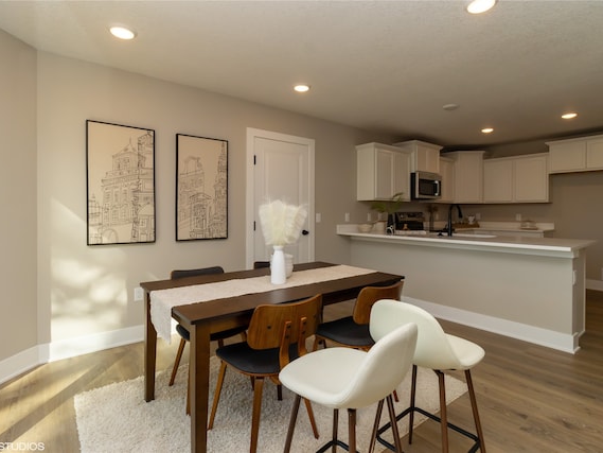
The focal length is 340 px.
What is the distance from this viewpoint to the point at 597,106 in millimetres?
3820

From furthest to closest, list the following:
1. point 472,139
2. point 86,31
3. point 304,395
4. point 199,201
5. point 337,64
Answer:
point 472,139 > point 199,201 > point 337,64 > point 86,31 > point 304,395

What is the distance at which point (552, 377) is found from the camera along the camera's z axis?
247 cm

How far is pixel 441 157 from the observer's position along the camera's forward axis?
5.89 m

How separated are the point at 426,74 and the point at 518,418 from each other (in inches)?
104

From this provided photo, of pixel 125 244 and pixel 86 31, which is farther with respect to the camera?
pixel 125 244

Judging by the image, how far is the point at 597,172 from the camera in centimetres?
507

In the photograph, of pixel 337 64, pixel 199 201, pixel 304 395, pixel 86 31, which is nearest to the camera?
pixel 304 395

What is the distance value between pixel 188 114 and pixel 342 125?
7.07 ft

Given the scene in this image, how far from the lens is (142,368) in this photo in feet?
8.36

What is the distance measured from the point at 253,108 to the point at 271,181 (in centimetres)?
82

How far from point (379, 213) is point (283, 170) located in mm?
1903

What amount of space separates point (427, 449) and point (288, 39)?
2.62 m

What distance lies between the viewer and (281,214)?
2017 mm

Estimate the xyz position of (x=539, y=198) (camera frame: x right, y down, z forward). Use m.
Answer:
(3.78, -0.44, 5.43)

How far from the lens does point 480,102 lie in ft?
12.1

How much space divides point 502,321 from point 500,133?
10.0ft

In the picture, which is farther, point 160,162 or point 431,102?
point 431,102

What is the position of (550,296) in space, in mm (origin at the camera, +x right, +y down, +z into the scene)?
(2200, 618, 3026)

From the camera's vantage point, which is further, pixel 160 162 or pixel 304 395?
pixel 160 162

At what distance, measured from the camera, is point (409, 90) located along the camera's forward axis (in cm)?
338

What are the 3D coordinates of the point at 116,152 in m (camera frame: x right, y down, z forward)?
(-1.57, -0.63, 2.87)

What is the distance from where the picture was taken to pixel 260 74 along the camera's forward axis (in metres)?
2.98
